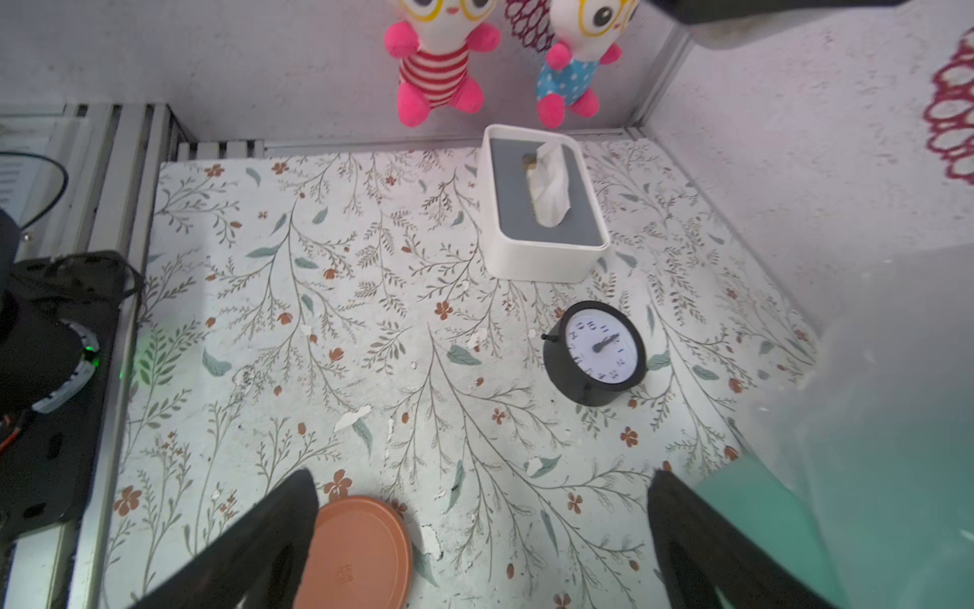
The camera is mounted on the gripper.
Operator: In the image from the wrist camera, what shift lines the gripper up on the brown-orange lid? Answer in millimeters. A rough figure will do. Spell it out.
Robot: left by eighty millimetres, down by one hundred forty-eight millimetres
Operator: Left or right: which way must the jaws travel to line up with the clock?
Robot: right
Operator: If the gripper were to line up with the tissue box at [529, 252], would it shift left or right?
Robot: right
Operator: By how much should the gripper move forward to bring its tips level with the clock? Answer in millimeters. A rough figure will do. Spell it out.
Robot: two hundred ten millimetres
